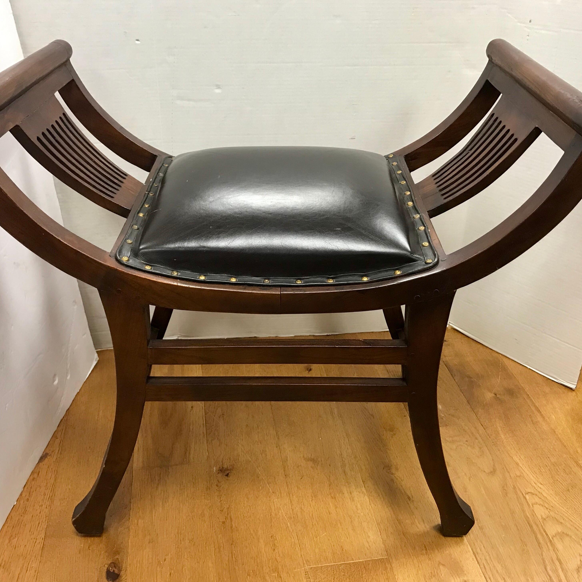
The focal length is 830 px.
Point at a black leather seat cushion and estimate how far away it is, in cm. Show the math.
Position in the image: (277, 219)
Edge pixels: (132, 219), (422, 219)
Size in the image = 422 - 132 = 290 px
Physical size ~ 39.7 cm
Distance = focal length * physical size / size in the image = 830 * 39.7 / 290 = 113.6 cm
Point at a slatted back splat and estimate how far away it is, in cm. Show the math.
Position in the image: (75, 158)
Edge pixels: (26, 117), (131, 205)
Size in the image = sqrt((131 - 26)**2 + (205 - 117)**2) = 137 px
Physical size ~ 20.6 cm
Distance = focal length * physical size / size in the image = 830 * 20.6 / 137 = 124.8 cm
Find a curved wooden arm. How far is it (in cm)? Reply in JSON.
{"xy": [537, 207], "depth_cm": 104.3}
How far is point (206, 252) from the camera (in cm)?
111.2
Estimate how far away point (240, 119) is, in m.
1.510
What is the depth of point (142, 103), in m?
1.470
